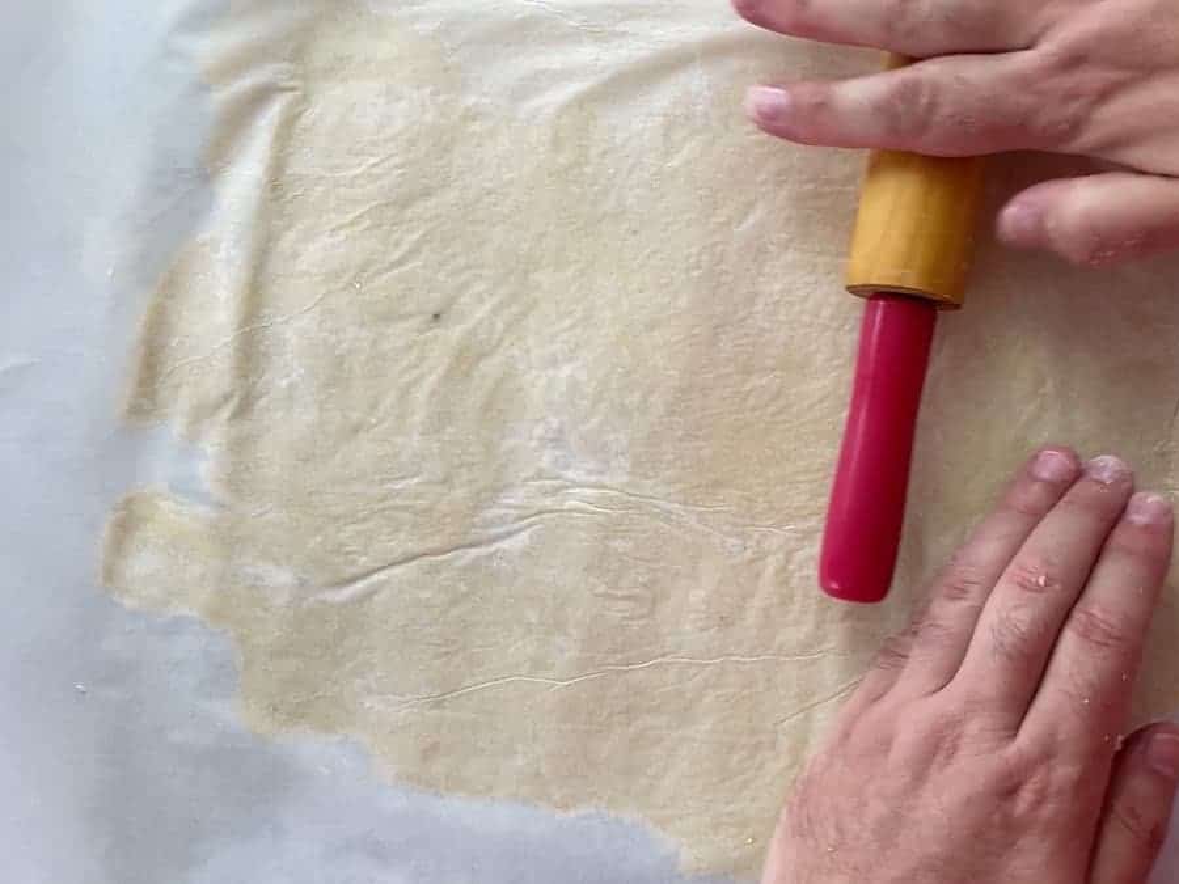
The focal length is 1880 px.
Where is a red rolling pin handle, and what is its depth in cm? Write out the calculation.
Pixel: (875, 448)
Edges: (850, 600), (904, 297)
Span in pixels = sqrt((904 - 850)**2 + (600 - 297)**2) = 308 px
Physical span ~ 9.1 cm
Distance from the camera = focal length * physical span / span in pixels = 1880 * 9.1 / 308 = 55.5 cm
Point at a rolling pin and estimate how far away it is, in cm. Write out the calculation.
Pixel: (895, 350)
Edges: (852, 600), (904, 62)
Span in pixels = sqrt((904 - 852)**2 + (600 - 62)**2) = 541 px
Physical span ~ 16.0 cm
Distance from the camera = focal length * physical span / span in pixels = 1880 * 16.0 / 541 = 55.6 cm
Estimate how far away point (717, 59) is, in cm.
60.2
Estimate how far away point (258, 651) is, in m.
0.60
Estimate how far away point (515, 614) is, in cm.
59.6
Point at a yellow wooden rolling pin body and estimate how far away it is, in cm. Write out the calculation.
Pixel: (915, 225)
Edges: (909, 62), (909, 295)
Span in pixels = 295 - 62 = 233 px
Physical span ~ 6.8 cm
Distance from the camera = focal length * physical span / span in pixels = 1880 * 6.8 / 233 = 54.9 cm
